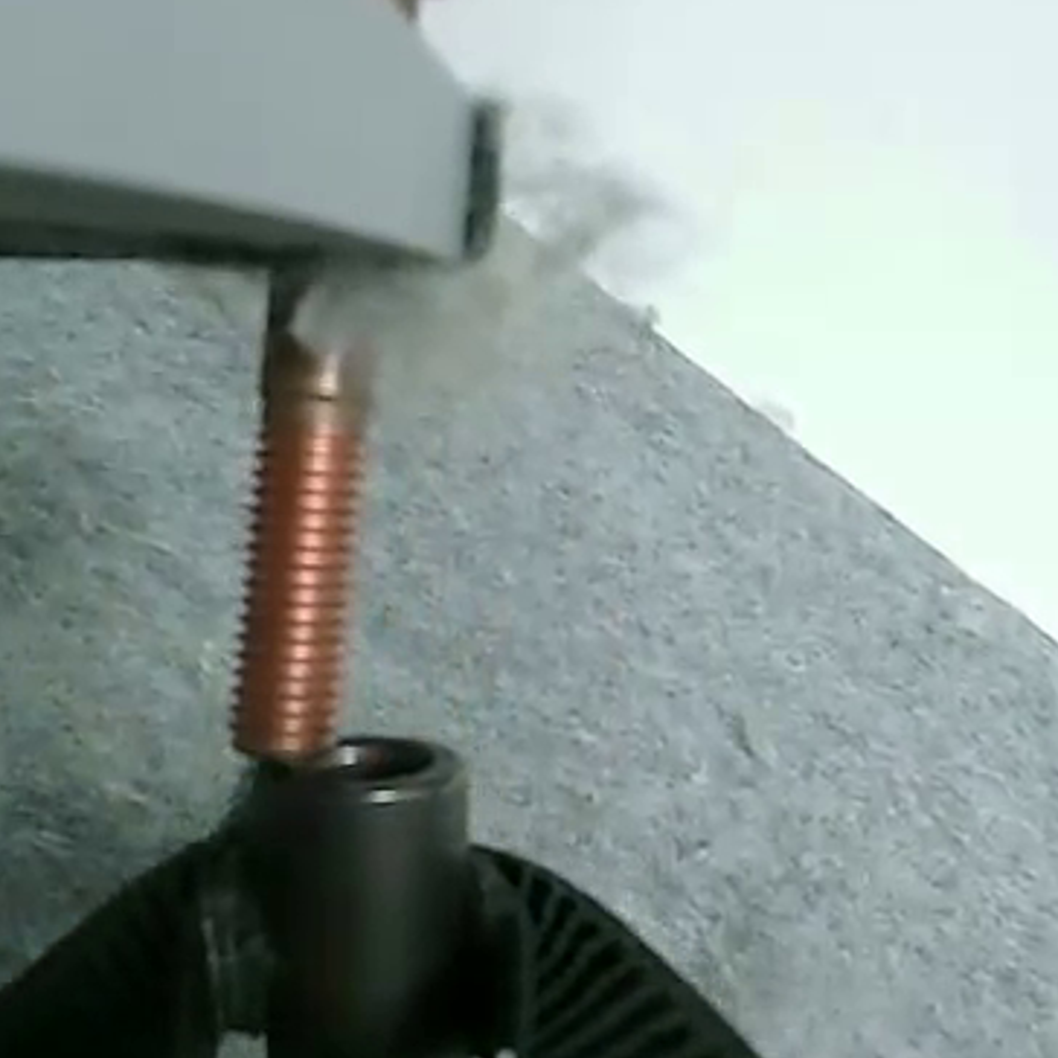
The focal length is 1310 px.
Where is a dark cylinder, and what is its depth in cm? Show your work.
Pixel: (358, 844)
Endpoints: (275, 965), (457, 958)
Size in pixels = √((457 - 275)² + (965 - 958)²) = 182 px
Actual size ≈ 1.5 cm
Distance from the camera = focal length × actual size / size in pixels = 1310 × 1.5 / 182 = 10.8 cm
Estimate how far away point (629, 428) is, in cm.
41.7
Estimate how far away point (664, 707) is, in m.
0.32
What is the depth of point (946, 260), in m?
0.42
